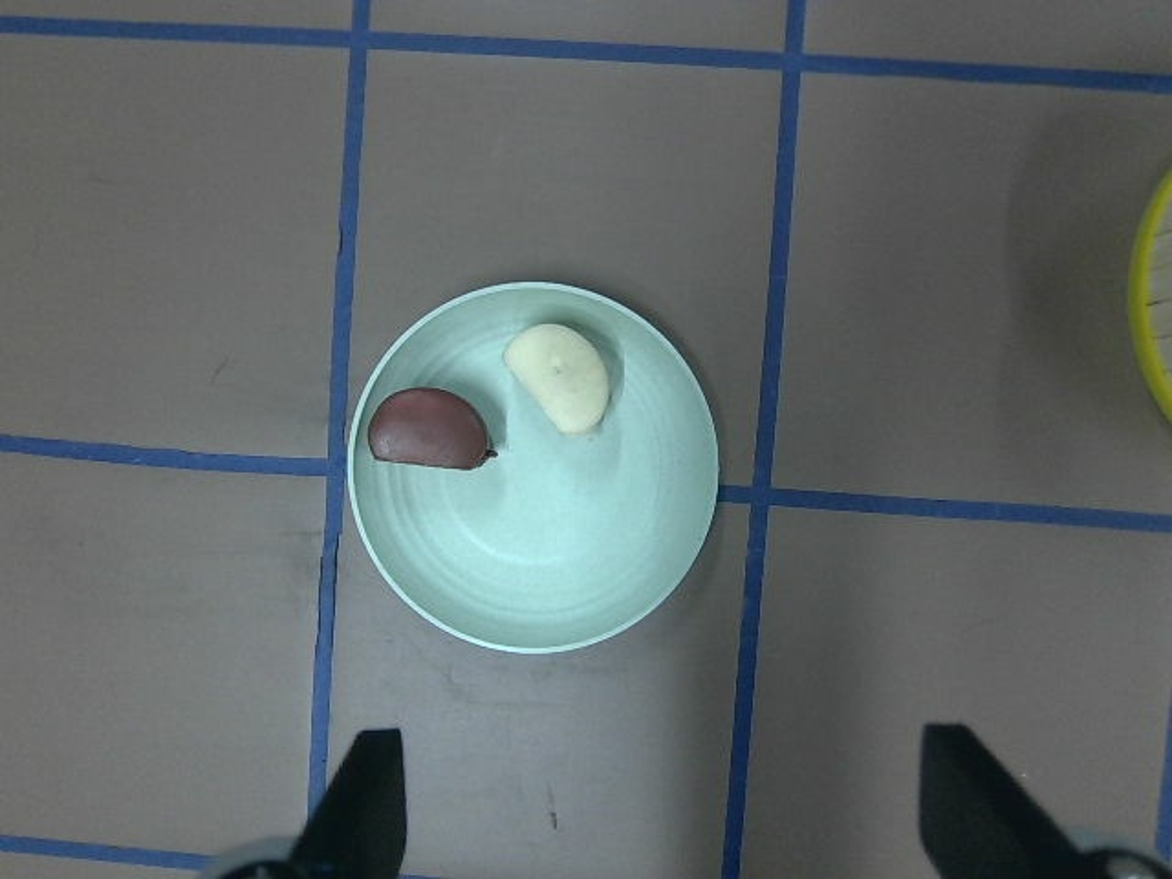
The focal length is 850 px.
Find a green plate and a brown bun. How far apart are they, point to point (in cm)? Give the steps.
Green plate: pixel (552, 568), depth ≈ 48.0 cm
Brown bun: pixel (431, 429), depth ≈ 44.6 cm
Gap across the image ≈ 10.0 cm
Depth gap = 48.0 - 44.6 = 3.4 cm
Total distance = √(gap across the image² + depth gap²) = √(10.0² + 3.4²) = 10.6 cm
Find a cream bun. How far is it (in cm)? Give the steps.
Pixel: (559, 378)
Edges: (528, 330), (602, 419)
Span in the image = √((602 - 528)² + (419 - 330)²) = 116 px
Actual span ≈ 6.1 cm
Distance = focal length × actual span / span in the image = 850 × 6.1 / 116 = 44.7 cm
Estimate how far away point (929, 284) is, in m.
0.469
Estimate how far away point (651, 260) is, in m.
0.476
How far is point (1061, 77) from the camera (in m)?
0.462
